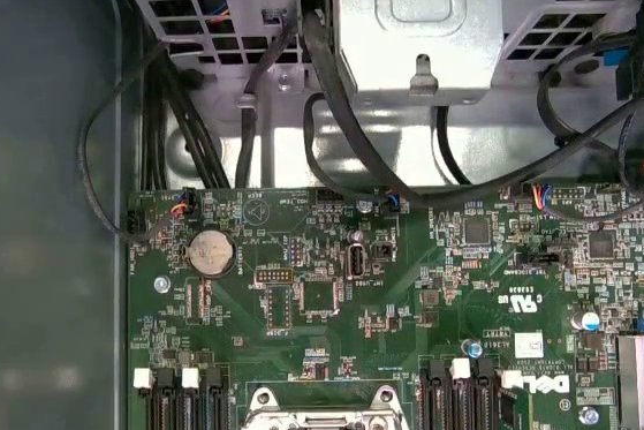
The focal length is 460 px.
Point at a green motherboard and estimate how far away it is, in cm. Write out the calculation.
Pixel: (506, 318)
Edge pixels: (129, 357), (635, 365)
Apparent size = √((635 − 129)² + (365 − 357)²) = 506 px
Actual size ≈ 23.1 cm
Depth = focal length × actual size / apparent size = 460 × 23.1 / 506 = 21.0 cm
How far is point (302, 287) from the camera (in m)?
0.214
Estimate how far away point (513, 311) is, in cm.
21.2
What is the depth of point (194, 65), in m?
0.223
